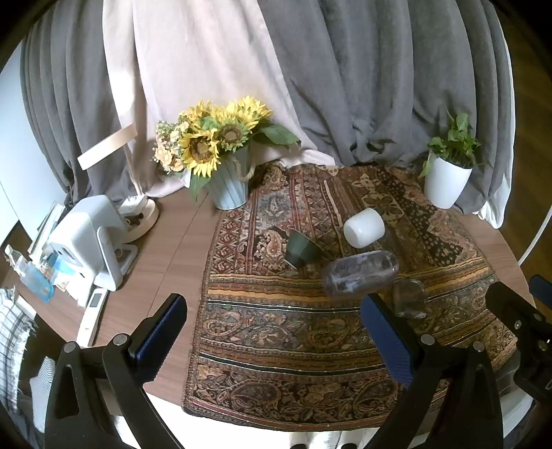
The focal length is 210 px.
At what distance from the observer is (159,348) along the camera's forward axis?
0.074 meters

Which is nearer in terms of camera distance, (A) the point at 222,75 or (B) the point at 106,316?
(B) the point at 106,316

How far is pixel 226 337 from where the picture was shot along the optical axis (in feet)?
1.003

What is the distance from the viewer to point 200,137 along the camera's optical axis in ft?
1.146

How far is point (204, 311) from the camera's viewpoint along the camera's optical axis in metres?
0.342

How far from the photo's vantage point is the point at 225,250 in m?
0.444

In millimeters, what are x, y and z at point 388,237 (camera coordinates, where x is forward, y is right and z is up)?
(414, 251, -8)

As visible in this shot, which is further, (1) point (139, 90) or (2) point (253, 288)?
(1) point (139, 90)

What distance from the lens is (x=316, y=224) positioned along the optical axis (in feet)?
1.561

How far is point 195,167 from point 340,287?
13.48 inches

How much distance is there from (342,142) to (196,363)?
614 mm

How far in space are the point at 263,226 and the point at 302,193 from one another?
0.525ft

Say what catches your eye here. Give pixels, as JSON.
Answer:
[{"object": "remote", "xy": [91, 316]}, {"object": "white appliance", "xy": [90, 242]}]

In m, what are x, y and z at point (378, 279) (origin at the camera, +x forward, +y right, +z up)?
(0.299, 0.166, -0.072)

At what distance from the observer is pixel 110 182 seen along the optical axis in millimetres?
646

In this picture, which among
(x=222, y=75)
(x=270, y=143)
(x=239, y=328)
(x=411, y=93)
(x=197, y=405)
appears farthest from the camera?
(x=270, y=143)

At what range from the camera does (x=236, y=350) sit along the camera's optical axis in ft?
0.946

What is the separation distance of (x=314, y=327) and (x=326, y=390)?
104mm
